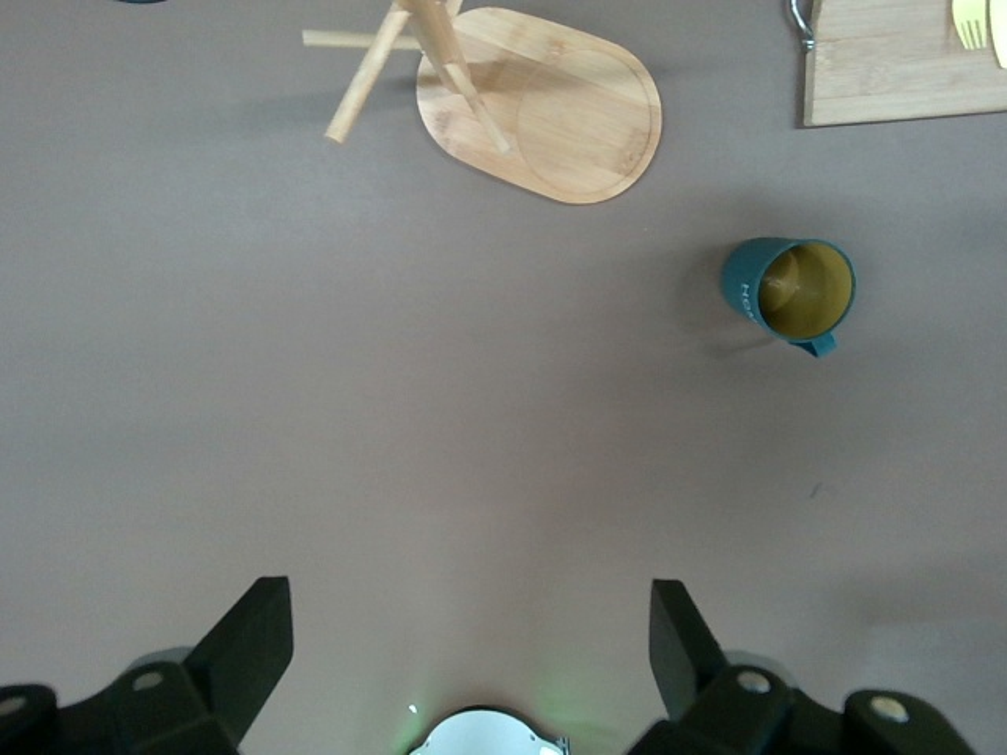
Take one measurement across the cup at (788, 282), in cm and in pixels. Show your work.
Real size: about 11.1 cm
Endpoints: (731, 254), (847, 311)
Size in pixels = sqrt((847 - 731)^2 + (311 - 254)^2) = 129 px
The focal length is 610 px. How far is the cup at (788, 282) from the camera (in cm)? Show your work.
Distance = focal length * real size / size in pixels = 610 * 11.1 / 129 = 52.5 cm
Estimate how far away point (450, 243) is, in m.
0.574
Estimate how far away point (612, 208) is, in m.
0.564
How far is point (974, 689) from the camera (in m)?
0.705
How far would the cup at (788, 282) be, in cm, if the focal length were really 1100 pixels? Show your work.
Distance = focal length * real size / size in pixels = 1100 * 11.1 / 129 = 94.7 cm
